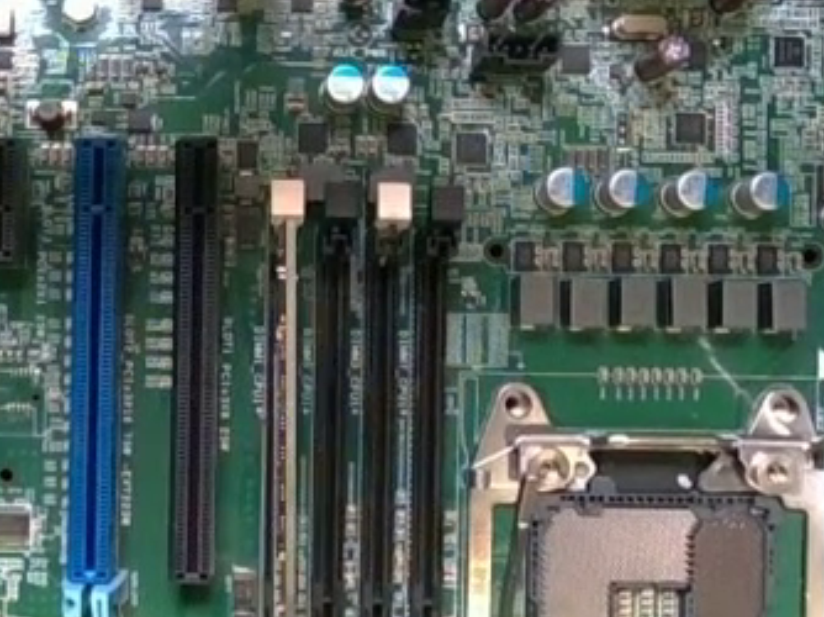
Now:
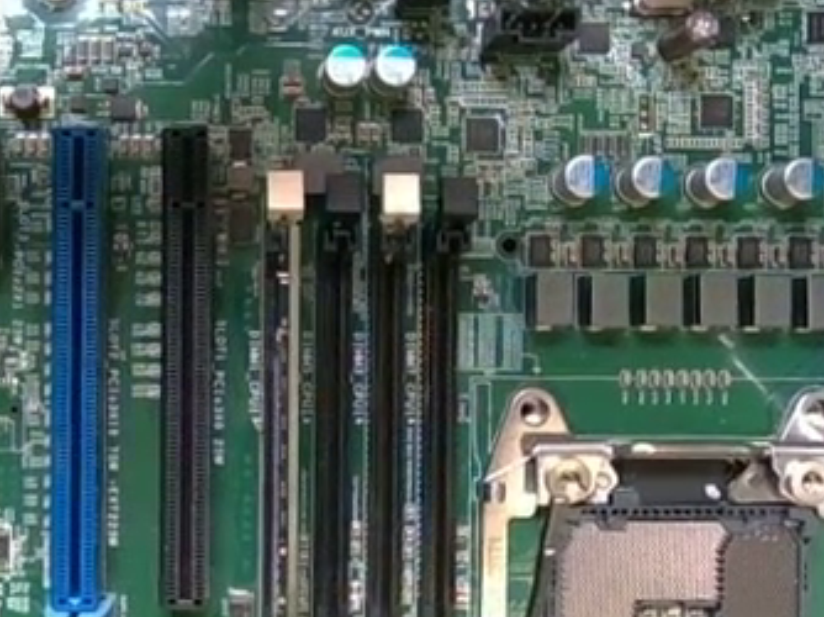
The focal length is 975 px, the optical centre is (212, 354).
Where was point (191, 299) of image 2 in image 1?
[200, 297]
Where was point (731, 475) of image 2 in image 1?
[701, 465]
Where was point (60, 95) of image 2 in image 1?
[82, 108]
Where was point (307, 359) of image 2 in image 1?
[306, 353]
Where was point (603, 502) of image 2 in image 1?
[581, 489]
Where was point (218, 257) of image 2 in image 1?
[226, 259]
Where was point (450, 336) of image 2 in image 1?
[439, 334]
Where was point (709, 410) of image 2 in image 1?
[681, 405]
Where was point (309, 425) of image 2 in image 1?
[308, 415]
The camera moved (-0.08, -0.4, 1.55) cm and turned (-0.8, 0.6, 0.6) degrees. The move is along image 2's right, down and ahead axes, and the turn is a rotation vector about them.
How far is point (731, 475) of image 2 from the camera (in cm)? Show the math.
Match in image 1: (701, 465)
Lens distortion: small
Without the rotation = (701, 465) rotated by (0.8, -0.6, -0.6) degrees = (689, 446)
Disparity in x = 689 - 731 = -42 px
Pixels from centre = 689 - 212 = 477 px
Depth = (focal length * move right - pixels from centre * move ahead) / disparity = (975 * (-0.08) - 477 * 1.55) / (-42) = (-78 - 739.35) / (-42) = -817.35 / (-42) = 19.5 cm
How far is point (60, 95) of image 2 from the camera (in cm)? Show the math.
Match in image 1: (82, 108)
Lens distortion: small
Without the rotation = (82, 108) rotated by (0.8, -0.6, -0.6) degrees = (68, 95)
Disparity in x = 68 - 60 = 8 px, too small to triangulate
Depth by eye ~ 19.1 cm
